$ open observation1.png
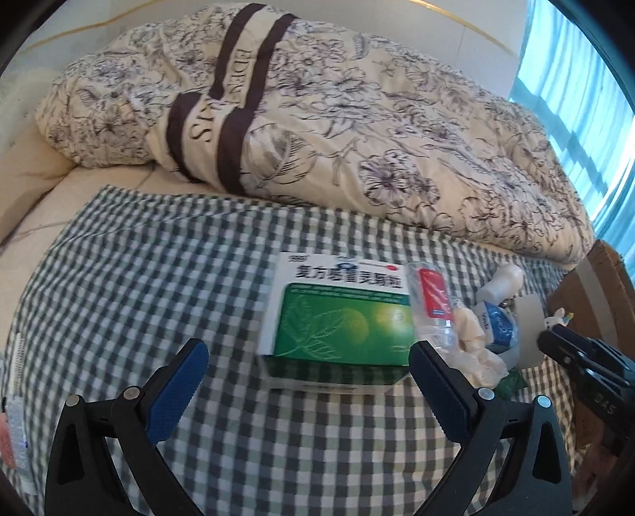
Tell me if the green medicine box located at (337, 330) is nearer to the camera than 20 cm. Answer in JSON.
{"value": true}
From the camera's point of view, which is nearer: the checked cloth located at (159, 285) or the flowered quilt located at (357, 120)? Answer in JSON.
{"value": "checked cloth"}
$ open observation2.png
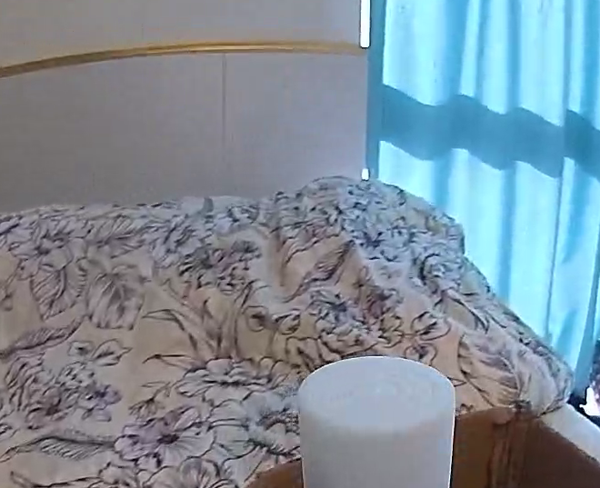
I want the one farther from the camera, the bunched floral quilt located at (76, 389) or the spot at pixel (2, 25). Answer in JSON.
{"value": "spot at pixel (2, 25)"}
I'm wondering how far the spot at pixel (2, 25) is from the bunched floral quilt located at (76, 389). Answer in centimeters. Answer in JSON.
{"value_cm": 93.2}
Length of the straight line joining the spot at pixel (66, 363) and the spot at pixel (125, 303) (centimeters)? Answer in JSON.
{"value_cm": 11.1}
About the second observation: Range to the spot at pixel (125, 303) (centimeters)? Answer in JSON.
{"value_cm": 69.9}
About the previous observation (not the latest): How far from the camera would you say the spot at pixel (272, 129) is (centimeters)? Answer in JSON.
{"value_cm": 27.5}
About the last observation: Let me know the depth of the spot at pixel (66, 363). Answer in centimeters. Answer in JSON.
{"value_cm": 62.7}
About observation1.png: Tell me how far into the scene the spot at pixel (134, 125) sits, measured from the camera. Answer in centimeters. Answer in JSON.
{"value_cm": 24.7}
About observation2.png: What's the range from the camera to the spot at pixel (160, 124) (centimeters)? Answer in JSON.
{"value_cm": 120.2}
